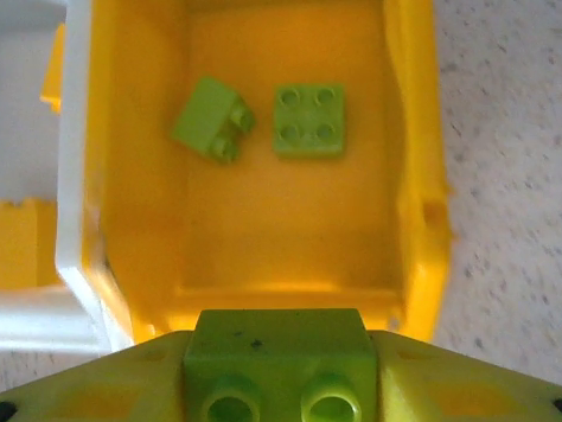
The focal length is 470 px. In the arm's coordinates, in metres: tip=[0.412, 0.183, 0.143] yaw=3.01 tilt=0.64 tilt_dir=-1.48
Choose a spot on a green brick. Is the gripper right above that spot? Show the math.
Green brick: pixel (280, 382)
Where the gripper would land: (280, 354)
Offset right in the image ≈ 0.003 m
Offset up in the image ≈ -0.001 m
Image right, in the arm's axes = (cos(yaw), sin(yaw)) = (cos(3.01), sin(3.01)) = (-0.991, 0.131)
Image up, in the arm's axes = (-sin(yaw), cos(yaw)) = (-0.131, -0.991)
Move = offset right * image right + offset up * image up = 0.003 * (-0.991, 0.131) + (-0.001) * (-0.131, -0.991) = (-0.003, 0.001) m
Target = tip + move = (0.412, 0.183) + (-0.003, 0.001) = (0.409, 0.184) m
Length of the move = sqrt((-0.003)^2 + 0.001^2) = 0.003 m
Lined up (within 0.02 m)? 0.003 < 0.02, so yes
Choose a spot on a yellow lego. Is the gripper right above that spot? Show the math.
Yellow lego: pixel (17, 231)
Where the gripper would land: (280, 354)
Offset right in the image ≈ -0.138 m
Offset up in the image ≈ 0.032 m
Image right, in the arm's axes = (cos(yaw), sin(yaw)) = (cos(3.01), sin(3.01)) = (-0.991, 0.131)
Image up, in the arm's axes = (-sin(yaw), cos(yaw)) = (-0.131, -0.991)
Move = offset right * image right + offset up * image up = -0.138 * (-0.991, 0.131) + 0.032 * (-0.131, -0.991) = (0.133, -0.050) m
Target = tip + move = (0.412, 0.183) + (0.133, -0.050) = (0.545, 0.133) m
Length of the move = sqrt(0.133^2 + (-0.050)^2) = 0.142 m
Lined up (within 0.02 m)? 0.142 >= 0.02, so no
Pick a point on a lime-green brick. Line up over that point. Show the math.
Lime-green brick: pixel (215, 117)
Where the gripper would land: (280, 354)
Offset right in the image ≈ -0.043 m
Offset up in the image ≈ 0.080 m
Image right, in the arm's axes = (cos(yaw), sin(yaw)) = (cos(3.01), sin(3.01)) = (-0.991, 0.131)
Image up, in the arm's axes = (-sin(yaw), cos(yaw)) = (-0.131, -0.991)
Move = offset right * image right + offset up * image up = -0.043 * (-0.991, 0.131) + 0.080 * (-0.131, -0.991) = (0.032, -0.085) m
Target = tip + move = (0.412, 0.183) + (0.032, -0.085) = (0.444, 0.098) m
Length of the move = sqrt(0.032^2 + (-0.085)^2) = 0.091 m
Lined up before moving (within 0.02 m)? 0.091 >= 0.02, so no
